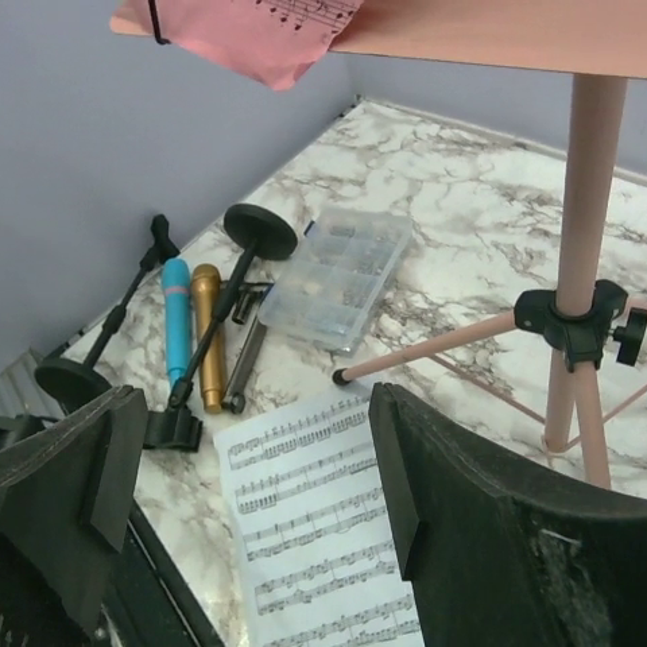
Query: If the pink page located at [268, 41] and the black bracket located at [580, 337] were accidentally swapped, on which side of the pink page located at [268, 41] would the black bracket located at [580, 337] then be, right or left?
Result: Left
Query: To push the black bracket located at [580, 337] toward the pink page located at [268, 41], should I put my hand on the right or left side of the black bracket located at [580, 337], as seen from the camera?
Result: Right
